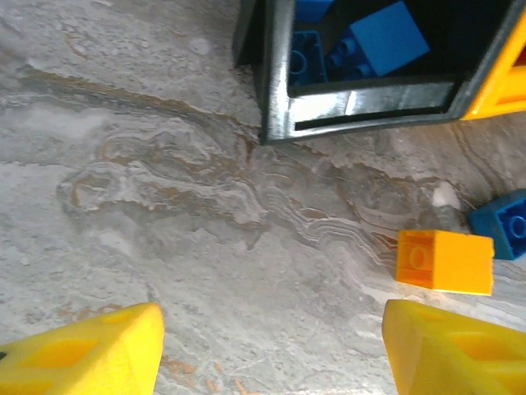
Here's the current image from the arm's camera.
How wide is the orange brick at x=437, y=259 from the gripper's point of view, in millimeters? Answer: roughly 31 millimeters
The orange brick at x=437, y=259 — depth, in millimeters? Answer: roughly 168 millimeters
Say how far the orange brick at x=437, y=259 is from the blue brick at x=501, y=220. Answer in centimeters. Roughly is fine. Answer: roughly 7 centimeters
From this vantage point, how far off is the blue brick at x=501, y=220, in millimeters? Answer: roughly 199 millimeters
